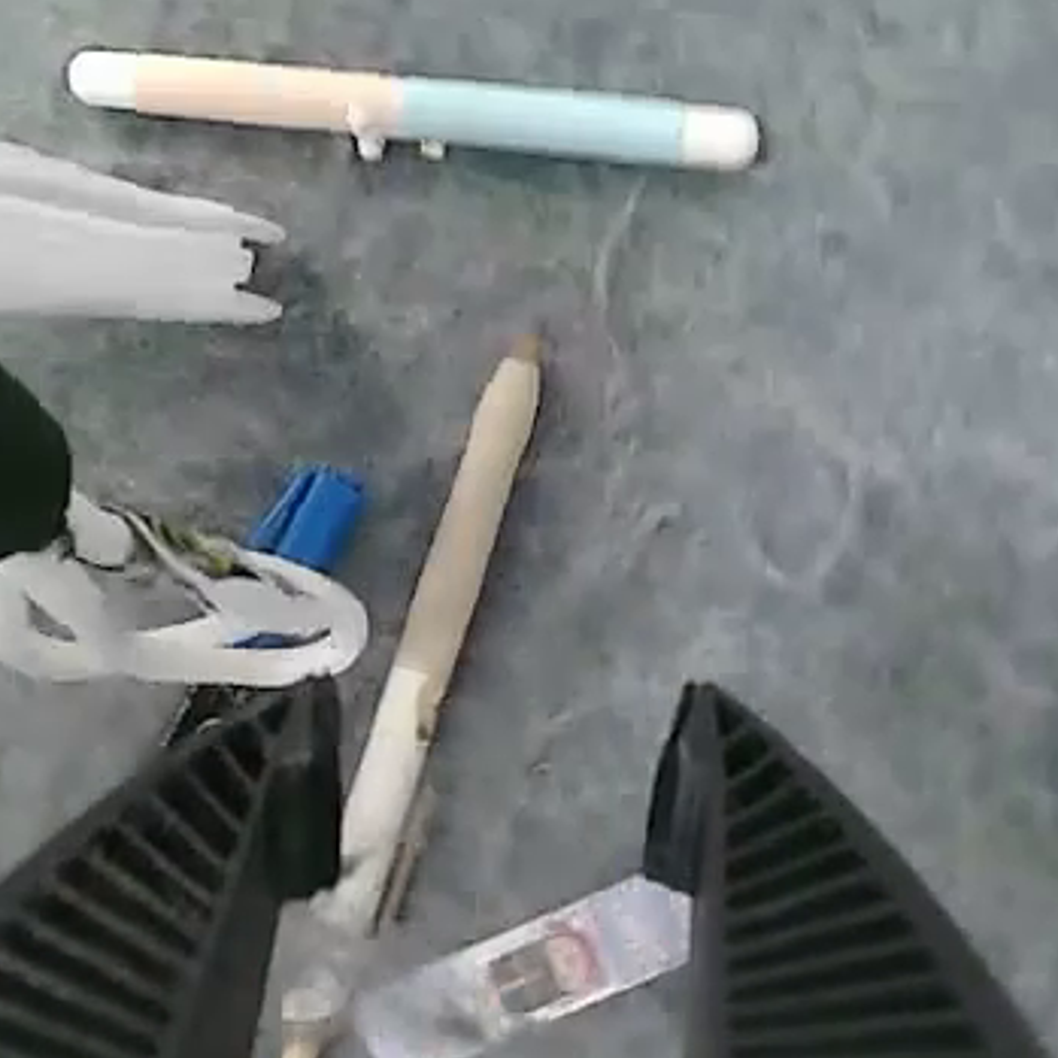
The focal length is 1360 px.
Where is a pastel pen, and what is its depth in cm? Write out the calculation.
Position in the image: (413, 113)
Endpoints: (69, 88), (761, 148)
Apparent size = sqrt((761 - 69)**2 + (148 - 88)**2) = 695 px
Real size ~ 14.7 cm
Distance = focal length * real size / apparent size = 1360 * 14.7 / 695 = 28.8 cm
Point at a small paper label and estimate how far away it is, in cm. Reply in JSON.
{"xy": [504, 974], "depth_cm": 24.0}
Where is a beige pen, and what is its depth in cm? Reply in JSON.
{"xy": [450, 571], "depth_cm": 25.3}
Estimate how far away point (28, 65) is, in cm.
31.0
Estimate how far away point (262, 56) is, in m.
0.298
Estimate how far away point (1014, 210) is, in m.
0.262
